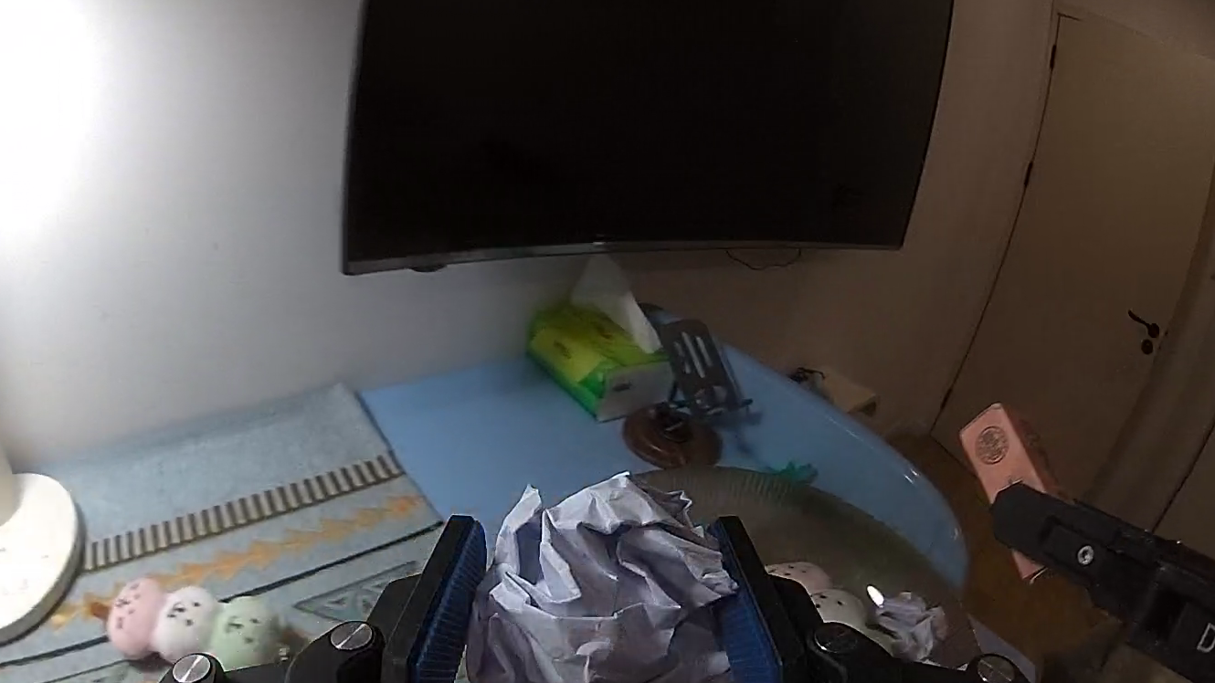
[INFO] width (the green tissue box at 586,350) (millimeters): 84
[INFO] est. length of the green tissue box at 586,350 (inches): 6.0
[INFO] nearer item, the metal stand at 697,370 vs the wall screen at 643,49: wall screen
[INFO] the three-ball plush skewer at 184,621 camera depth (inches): 8.7
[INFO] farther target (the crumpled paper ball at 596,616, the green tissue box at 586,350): green tissue box
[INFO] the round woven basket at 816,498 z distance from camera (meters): 0.359
